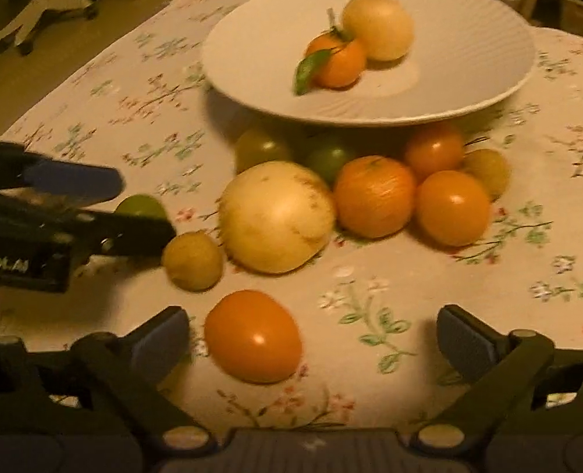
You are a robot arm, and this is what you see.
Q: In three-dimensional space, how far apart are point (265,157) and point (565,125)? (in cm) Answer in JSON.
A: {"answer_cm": 18.2}
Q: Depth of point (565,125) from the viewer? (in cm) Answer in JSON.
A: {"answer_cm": 21.8}
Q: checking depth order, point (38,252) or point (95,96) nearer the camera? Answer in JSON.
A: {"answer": "point (38,252)"}
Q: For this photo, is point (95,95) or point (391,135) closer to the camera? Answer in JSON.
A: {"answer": "point (391,135)"}
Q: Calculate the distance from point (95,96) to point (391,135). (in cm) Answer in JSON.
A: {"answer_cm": 24.6}
